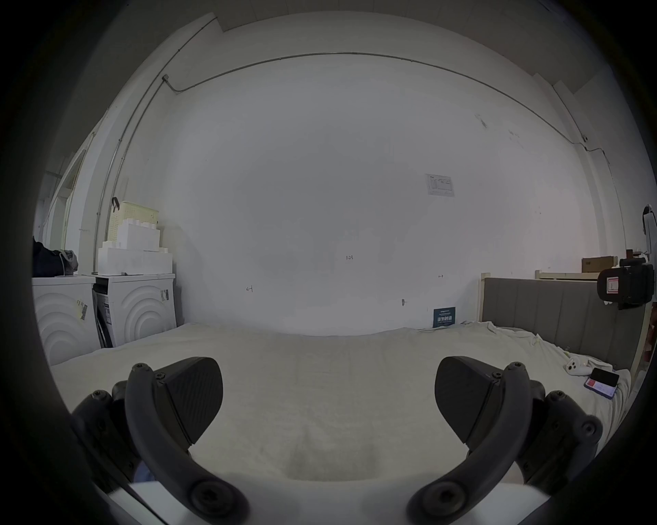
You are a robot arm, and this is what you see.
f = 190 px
(1) The spot at pixel (386, 180): more than 60 centimetres from the lens or not? True or false?
Solution: true
(2) What is the Euclidean distance between the spot at pixel (195, 151) and the spot at pixel (324, 404)? A rough figure will do.
Solution: 198 centimetres
(3) Which is more close to camera, the spot at pixel (324, 404) or the spot at pixel (416, 151)?
Solution: the spot at pixel (324, 404)
